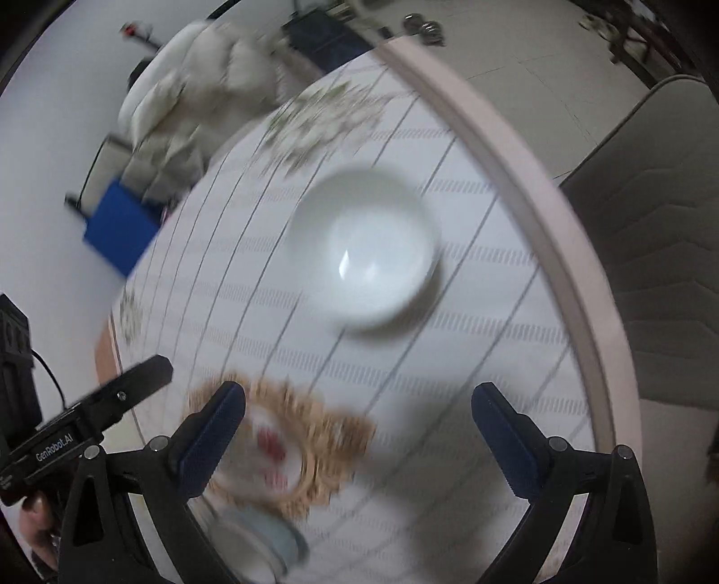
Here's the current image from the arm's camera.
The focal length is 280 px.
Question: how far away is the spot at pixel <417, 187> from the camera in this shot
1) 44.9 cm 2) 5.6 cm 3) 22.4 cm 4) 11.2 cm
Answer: 3) 22.4 cm

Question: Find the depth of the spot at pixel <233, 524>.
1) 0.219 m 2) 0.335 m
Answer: 2) 0.335 m

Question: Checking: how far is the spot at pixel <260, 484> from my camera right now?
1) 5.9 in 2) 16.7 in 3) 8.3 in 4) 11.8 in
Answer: 4) 11.8 in

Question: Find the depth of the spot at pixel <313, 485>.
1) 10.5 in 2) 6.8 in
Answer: 1) 10.5 in

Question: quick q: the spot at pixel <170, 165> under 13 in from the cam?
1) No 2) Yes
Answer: 1) No

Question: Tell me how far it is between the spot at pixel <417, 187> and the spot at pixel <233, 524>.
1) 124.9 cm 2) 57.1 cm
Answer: 2) 57.1 cm

